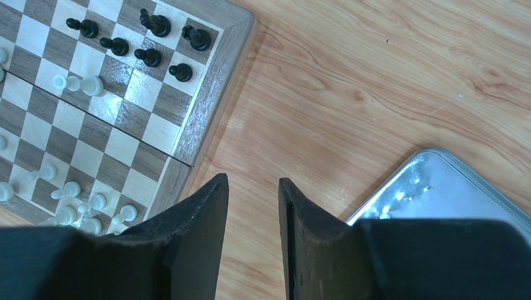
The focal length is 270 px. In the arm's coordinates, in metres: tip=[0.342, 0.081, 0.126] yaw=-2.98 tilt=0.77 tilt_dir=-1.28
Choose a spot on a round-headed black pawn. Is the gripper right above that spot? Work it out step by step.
Round-headed black pawn: pixel (181, 70)
Going straight down, the gripper lands at: (273, 153)
Gap right in the picture ≈ -0.074 m
Gap up in the picture ≈ 0.075 m
Picture right, in the arm's axes = (cos(yaw), sin(yaw)) = (cos(-2.98), sin(-2.98)) = (-0.987, -0.161)
Picture up, in the arm's axes = (-sin(yaw), cos(yaw)) = (0.161, -0.987)
Move = gap right · picture right + gap up · picture up = -0.074 · (-0.987, -0.161) + 0.075 · (0.161, -0.987) = (0.085, -0.062) m
New position = tip + move = (0.342, 0.081) + (0.085, -0.062) = (0.427, 0.019) m
Length of the move = √(0.085² + (-0.062)²) = 0.105 m
Lined up (within 0.02 m)? 0.105 ≥ 0.02, so no
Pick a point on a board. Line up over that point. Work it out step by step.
Board: pixel (54, 134)
Going straight down, the gripper lands at: (273, 153)
Gap right in the picture ≈ -0.217 m
Gap up in the picture ≈ 0.020 m
Picture right, in the arm's axes = (cos(yaw), sin(yaw)) = (cos(-2.98), sin(-2.98)) = (-0.987, -0.161)
Picture up, in the arm's axes = (-sin(yaw), cos(yaw)) = (0.161, -0.987)
Move = gap right · picture right + gap up · picture up = -0.217 · (-0.987, -0.161) + 0.020 · (0.161, -0.987) = (0.217, 0.015) m
New position = tip + move = (0.342, 0.081) + (0.217, 0.015) = (0.559, 0.096) m
Length of the move = √(0.217² + 0.015²) = 0.218 m
Lined up before the move (within 0.02 m)? 0.218 ≥ 0.02, so no
